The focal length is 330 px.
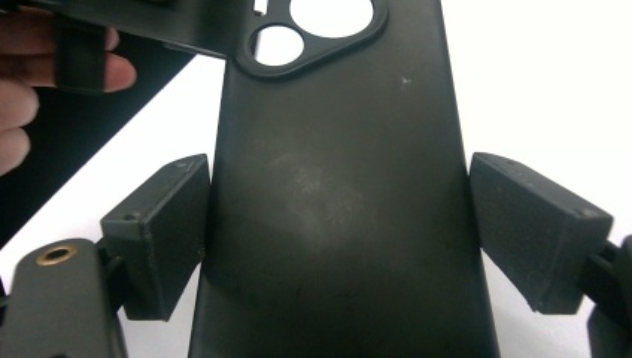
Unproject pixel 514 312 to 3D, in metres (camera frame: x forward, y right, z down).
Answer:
(0.132, 0.082, 0.055)

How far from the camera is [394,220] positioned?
0.260 ft

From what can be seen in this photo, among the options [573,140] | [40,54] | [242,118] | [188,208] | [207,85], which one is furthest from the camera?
[207,85]

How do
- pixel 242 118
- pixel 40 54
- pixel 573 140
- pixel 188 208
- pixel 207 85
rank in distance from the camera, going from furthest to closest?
1. pixel 207 85
2. pixel 573 140
3. pixel 40 54
4. pixel 242 118
5. pixel 188 208

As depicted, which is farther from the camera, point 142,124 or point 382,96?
point 142,124

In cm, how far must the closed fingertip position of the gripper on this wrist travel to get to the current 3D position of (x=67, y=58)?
12.5

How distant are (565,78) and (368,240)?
0.603 feet

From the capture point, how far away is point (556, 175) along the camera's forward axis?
0.156 meters

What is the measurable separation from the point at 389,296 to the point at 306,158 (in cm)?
3.9

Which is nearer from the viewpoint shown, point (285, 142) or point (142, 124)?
point (285, 142)

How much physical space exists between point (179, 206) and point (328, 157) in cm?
3.8

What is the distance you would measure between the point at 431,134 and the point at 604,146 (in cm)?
12.5

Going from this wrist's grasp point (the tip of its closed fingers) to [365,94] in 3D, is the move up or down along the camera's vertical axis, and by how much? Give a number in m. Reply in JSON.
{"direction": "up", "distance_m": 0.031}

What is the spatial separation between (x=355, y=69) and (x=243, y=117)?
0.119 ft

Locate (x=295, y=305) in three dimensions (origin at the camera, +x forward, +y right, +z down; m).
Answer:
(0.072, -0.004, 0.028)

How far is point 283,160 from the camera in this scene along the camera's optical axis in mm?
84

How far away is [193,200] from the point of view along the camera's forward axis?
0.071 meters

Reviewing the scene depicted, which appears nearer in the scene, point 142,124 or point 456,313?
point 456,313

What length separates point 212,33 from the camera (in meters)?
0.138

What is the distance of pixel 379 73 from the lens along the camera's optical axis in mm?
96

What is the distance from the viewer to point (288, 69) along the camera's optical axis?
0.318 ft

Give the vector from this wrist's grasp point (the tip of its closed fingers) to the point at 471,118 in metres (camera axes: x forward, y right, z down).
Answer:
(0.082, 0.085, -0.043)

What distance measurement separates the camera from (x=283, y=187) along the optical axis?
81 mm

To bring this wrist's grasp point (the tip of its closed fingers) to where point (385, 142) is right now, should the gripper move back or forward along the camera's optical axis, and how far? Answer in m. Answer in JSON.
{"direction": "back", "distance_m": 0.025}

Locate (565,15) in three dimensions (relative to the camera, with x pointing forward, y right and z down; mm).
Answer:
(210, 164, -107)

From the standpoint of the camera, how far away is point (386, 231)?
0.078 meters

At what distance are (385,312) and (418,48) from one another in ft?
0.255
